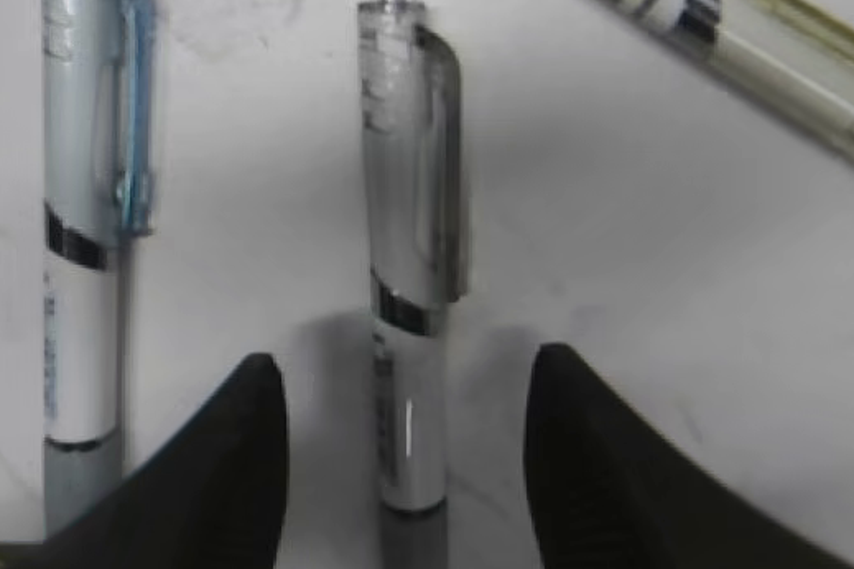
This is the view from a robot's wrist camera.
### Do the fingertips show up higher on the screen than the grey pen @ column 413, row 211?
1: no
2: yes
1

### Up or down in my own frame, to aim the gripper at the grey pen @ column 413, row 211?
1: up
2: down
1

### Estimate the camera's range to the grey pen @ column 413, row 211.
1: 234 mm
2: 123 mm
2

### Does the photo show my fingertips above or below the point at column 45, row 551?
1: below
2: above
2

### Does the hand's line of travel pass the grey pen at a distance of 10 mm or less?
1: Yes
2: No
2

